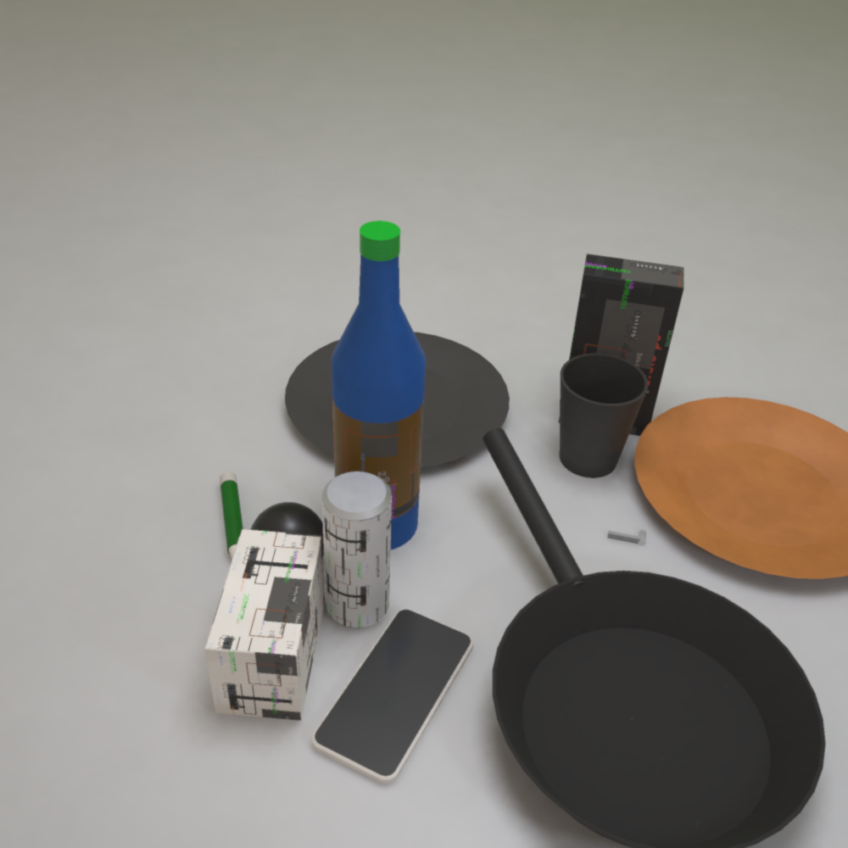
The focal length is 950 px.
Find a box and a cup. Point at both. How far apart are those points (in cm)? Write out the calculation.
Box: pixel (629, 318), depth ≈ 90.8 cm
Cup: pixel (595, 422), depth ≈ 88.4 cm
Offset across the image ≈ 10.7 cm
Depth offset = 90.8 - 88.4 = 2.4 cm
Total distance = √(offset across the image² + depth offset²) = √(10.7² + 2.4²) = 11.0 cm
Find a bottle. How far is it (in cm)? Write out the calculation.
Pixel: (381, 383)
Opposite edges: (332, 385), (424, 385)
Size in the image = 424 - 332 = 92 px
Physical size ≈ 7.3 cm
Depth = focal length × physical size / size in the image = 950 × 7.3 / 92 = 75.4 cm
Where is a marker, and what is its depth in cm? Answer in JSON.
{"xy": [231, 510], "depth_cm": 86.4}
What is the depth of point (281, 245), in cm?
127.5
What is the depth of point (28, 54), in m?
1.802
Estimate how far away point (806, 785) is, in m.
0.646
